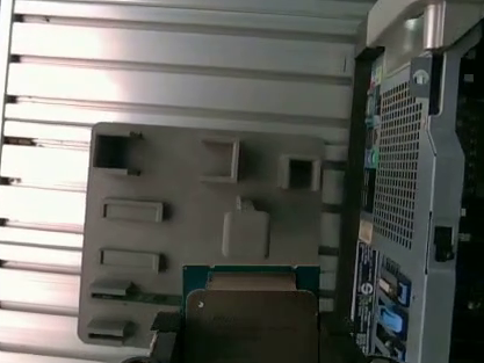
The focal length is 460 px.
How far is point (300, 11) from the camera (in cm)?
43.0
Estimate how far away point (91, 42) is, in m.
0.439
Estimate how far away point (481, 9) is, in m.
0.259
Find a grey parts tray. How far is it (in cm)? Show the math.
Pixel: (179, 195)
Endpoints: (85, 232), (317, 247)
Span in the image = √((317 - 85)² + (247 - 232)²) = 232 px
Real span ≈ 21.5 cm
Distance = focal length × real span / span in the image = 460 × 21.5 / 232 = 42.6 cm
